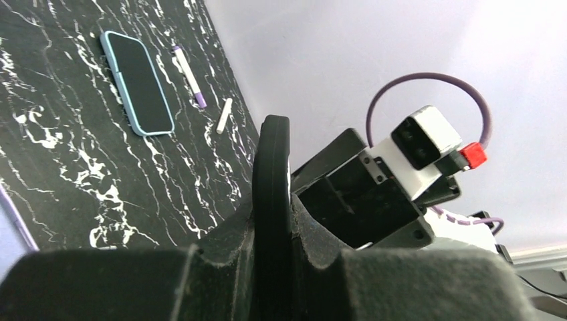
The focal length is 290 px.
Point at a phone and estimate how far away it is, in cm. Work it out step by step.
Position in the image: (140, 90)
Endpoints: (119, 33), (156, 134)
Apparent size = sqrt((156 - 119)^2 + (134 - 33)^2) = 108 px
True size ≈ 15.3 cm
Distance from the camera = focal length * true size / apparent size = 290 * 15.3 / 108 = 41.1 cm
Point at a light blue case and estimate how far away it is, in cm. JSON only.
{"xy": [107, 46], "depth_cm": 38.1}
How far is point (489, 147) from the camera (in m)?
0.679
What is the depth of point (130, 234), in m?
0.339
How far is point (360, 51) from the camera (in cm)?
70.2
